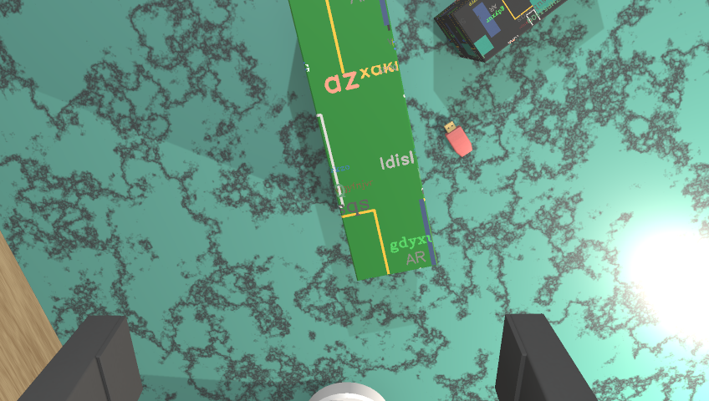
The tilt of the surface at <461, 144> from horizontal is 0 degrees.
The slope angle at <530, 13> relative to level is 0 degrees.
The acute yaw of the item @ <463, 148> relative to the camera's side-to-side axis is 56 degrees.
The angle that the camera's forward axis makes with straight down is 17 degrees.
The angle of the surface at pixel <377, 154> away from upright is 90 degrees.
